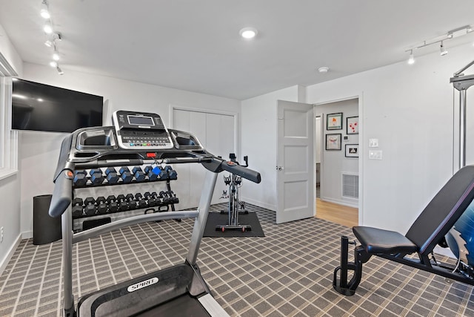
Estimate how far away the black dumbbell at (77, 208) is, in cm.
310.7
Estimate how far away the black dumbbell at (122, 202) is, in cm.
337.3
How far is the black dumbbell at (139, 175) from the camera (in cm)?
337.1
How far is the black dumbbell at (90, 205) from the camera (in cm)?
315.0
